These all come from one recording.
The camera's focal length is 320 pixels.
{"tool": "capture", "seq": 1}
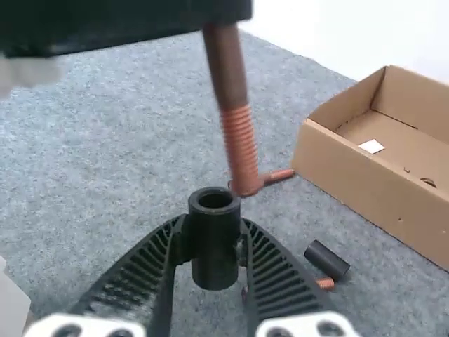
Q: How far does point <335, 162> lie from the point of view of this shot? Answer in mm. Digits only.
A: 299
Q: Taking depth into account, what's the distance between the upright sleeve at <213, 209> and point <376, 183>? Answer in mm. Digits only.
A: 209
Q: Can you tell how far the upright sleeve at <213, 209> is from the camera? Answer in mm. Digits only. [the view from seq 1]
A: 116
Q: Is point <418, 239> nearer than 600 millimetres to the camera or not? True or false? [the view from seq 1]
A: True
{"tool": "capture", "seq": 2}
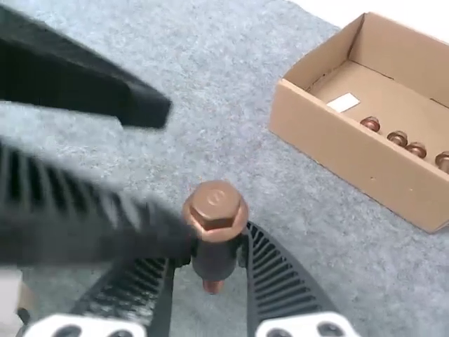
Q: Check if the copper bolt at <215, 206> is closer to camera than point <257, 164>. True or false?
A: True
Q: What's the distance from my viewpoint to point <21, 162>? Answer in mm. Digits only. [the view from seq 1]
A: 337
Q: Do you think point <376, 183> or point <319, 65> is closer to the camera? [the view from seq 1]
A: point <376, 183>
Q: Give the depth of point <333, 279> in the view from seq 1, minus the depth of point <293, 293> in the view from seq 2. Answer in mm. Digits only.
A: 170
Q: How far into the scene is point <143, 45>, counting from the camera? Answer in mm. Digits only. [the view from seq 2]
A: 419
